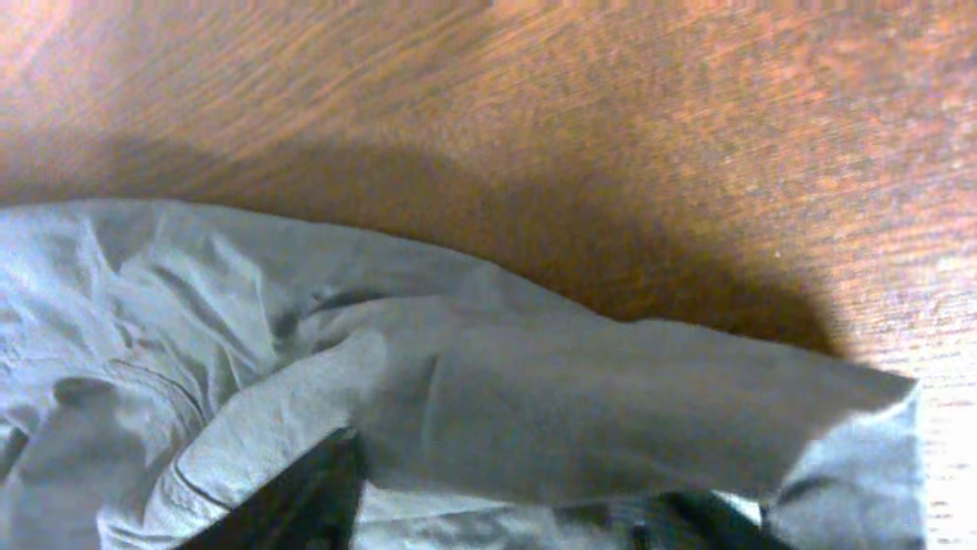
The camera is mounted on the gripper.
For alignment with the garment located at 219,330, what lateral step should the arm take?
A) 9.1 cm right B) 9.1 cm left
B

how far forward along the approach axis is the garment located at 219,330 relative to the finger tips
A) 4.5 cm B) 7.2 cm
B

